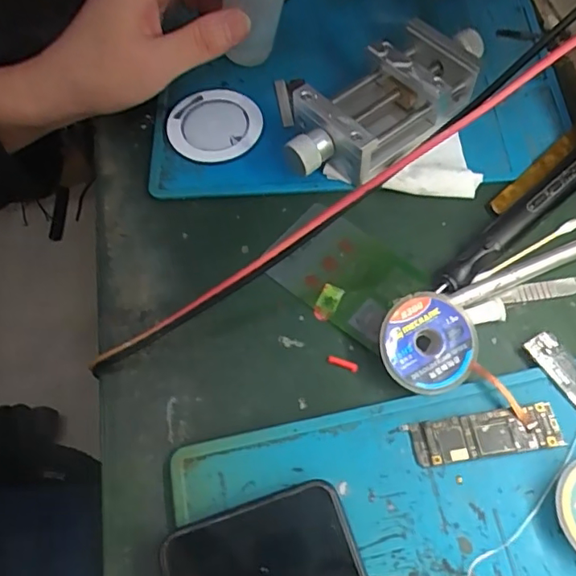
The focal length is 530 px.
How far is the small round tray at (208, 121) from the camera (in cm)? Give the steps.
Edge pixels: (165, 125), (263, 125)
Physical size: about 5.9 cm
Size in pixels = 263 - 165 = 98 px
Depth = focal length * physical size / size in pixels = 530 * 5.9 / 98 = 31.9 cm
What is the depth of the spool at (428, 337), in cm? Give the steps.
Edge pixels: (428, 291), (428, 395)
Physical size: about 4.8 cm
Size in pixels = 395 - 291 = 104 px
Depth = focal length * physical size / size in pixels = 530 * 4.8 / 104 = 24.5 cm
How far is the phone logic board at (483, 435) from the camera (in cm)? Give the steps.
Edge pixels: (411, 447), (558, 422)
Physical size: about 6.6 cm
Size in pixels = sqrt((558 - 411)^2 + (447 - 422)^2) = 149 px
Depth = focal length * physical size / size in pixels = 530 * 6.6 / 149 = 23.5 cm
